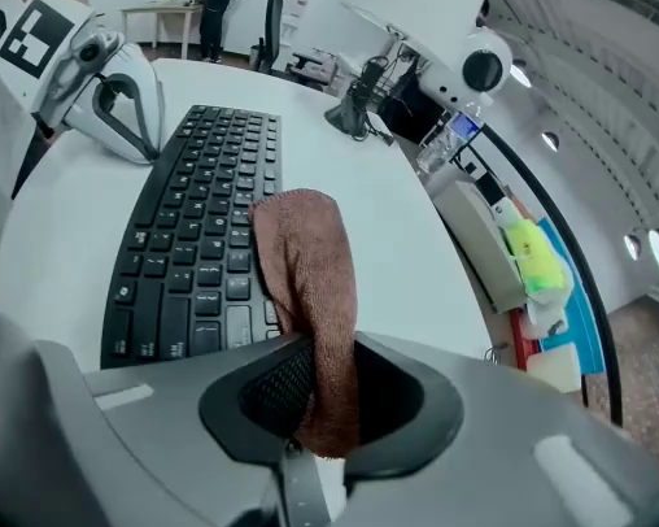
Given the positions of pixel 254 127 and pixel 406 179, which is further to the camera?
pixel 406 179

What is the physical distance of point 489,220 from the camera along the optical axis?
287mm

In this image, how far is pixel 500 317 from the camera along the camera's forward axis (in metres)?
0.289

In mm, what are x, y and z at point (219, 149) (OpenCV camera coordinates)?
(-113, -113, 163)

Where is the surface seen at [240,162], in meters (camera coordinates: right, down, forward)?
(-0.089, -0.097, 0.168)

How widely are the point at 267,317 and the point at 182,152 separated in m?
0.179

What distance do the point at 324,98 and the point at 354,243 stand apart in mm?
420

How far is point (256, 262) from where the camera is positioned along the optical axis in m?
0.135

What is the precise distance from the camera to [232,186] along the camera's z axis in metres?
0.154

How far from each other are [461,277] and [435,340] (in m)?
0.129

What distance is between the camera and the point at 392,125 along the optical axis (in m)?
0.865

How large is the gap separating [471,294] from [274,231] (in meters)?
0.297

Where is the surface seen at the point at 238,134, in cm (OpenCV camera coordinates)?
(-10.6, -14.5, 18.2)

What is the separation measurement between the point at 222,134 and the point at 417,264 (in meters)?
0.280

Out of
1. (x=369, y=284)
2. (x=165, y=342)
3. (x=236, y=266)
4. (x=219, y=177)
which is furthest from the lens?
(x=369, y=284)

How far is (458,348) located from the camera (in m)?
0.207

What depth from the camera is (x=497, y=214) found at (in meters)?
0.492

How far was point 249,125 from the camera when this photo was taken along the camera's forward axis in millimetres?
195

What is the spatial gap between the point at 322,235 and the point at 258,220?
2.03 inches

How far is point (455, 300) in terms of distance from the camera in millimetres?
240

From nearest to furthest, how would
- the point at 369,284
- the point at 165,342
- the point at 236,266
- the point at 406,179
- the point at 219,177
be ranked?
1. the point at 165,342
2. the point at 236,266
3. the point at 219,177
4. the point at 369,284
5. the point at 406,179

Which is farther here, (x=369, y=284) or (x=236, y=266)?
(x=369, y=284)
